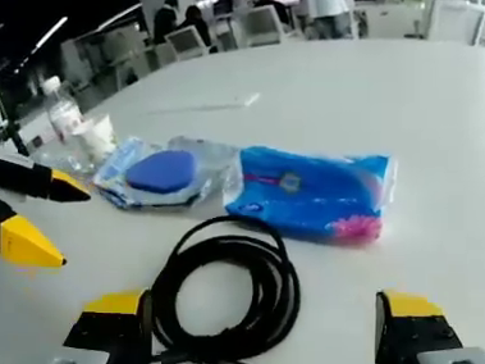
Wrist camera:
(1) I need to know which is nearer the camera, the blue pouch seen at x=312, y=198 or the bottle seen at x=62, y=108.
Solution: blue pouch
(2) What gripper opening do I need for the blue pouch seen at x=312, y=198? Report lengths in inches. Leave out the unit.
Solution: 2.7
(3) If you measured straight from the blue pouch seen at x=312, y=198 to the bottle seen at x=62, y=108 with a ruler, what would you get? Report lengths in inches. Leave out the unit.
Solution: 16.2
